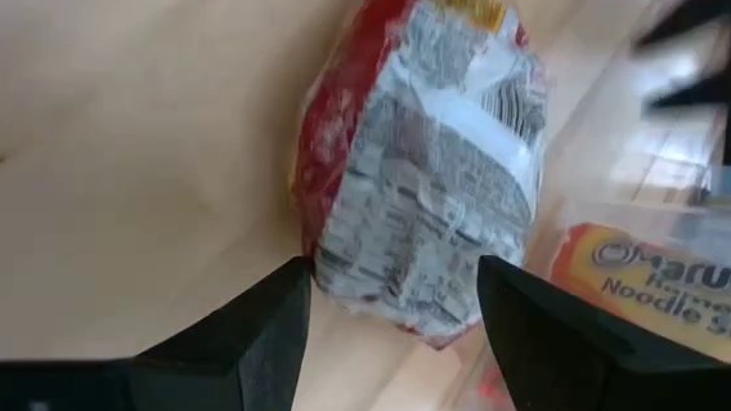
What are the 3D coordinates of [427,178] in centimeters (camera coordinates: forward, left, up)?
(10.6, -1.6, 0.7)

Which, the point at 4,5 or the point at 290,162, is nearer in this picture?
the point at 4,5

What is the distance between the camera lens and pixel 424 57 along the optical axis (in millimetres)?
106

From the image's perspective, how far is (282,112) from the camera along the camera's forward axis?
0.112m

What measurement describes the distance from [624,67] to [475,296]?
0.227 metres

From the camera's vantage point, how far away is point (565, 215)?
0.823ft

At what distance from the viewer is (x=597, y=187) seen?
0.277m

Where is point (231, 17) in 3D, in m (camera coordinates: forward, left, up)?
(0.098, 0.032, 0.044)

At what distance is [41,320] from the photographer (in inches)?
3.35

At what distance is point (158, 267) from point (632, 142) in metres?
0.325

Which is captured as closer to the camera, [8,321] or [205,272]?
[8,321]

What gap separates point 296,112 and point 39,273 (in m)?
0.069

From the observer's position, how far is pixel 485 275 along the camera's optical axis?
0.102 m

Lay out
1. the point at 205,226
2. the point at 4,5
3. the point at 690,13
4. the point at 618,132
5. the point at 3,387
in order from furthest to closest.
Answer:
the point at 618,132 > the point at 690,13 > the point at 205,226 > the point at 4,5 > the point at 3,387

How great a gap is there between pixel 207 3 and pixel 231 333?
73 mm

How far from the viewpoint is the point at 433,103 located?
0.106m

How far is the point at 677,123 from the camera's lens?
373 mm

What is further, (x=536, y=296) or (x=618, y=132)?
(x=618, y=132)

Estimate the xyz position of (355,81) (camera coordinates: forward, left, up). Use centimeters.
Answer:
(10.2, 0.2, 3.0)

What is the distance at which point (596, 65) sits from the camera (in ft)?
0.775

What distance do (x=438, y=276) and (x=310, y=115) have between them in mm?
54

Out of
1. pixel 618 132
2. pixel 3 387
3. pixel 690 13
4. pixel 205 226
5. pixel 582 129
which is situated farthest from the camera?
pixel 618 132

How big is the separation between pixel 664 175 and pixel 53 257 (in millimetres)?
448
